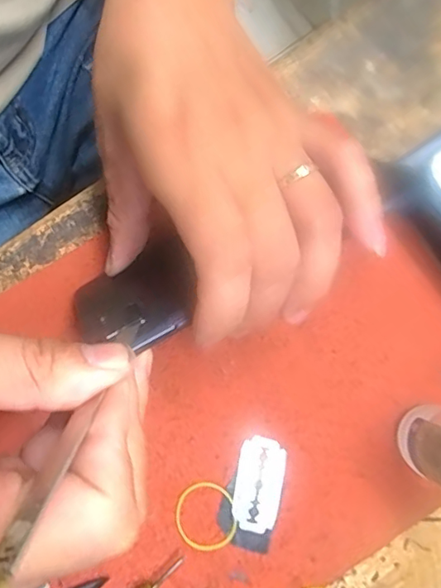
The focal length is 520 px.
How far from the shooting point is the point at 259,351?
10.95 inches

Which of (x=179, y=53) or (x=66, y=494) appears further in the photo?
(x=179, y=53)

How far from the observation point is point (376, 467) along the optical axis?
0.286 m

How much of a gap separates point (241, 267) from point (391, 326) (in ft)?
0.452

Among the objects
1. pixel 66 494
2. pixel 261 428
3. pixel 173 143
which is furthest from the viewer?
pixel 261 428

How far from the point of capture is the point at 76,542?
0.138 m

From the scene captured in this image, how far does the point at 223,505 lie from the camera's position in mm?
274

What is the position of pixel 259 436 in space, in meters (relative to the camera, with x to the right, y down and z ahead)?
(0.017, 0.068, 0.278)

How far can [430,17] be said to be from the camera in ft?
0.990

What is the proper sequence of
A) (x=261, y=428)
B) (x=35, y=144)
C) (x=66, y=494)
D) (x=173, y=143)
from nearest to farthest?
(x=66, y=494) < (x=173, y=143) < (x=261, y=428) < (x=35, y=144)

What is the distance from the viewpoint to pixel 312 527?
0.922 feet

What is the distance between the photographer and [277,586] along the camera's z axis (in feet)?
0.909

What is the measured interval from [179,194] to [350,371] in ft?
0.501

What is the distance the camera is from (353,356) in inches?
11.30

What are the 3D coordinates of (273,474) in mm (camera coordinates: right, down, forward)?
(23, 85, 278)

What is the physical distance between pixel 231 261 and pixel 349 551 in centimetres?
17.7

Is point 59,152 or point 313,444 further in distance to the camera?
point 59,152

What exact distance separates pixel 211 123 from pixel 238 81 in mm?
26

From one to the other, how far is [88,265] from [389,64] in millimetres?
207

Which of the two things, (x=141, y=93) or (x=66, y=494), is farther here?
(x=141, y=93)

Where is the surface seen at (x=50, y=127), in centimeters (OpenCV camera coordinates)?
(-13.9, -13.7, 39.5)

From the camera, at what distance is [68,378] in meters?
0.165

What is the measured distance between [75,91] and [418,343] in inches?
11.94
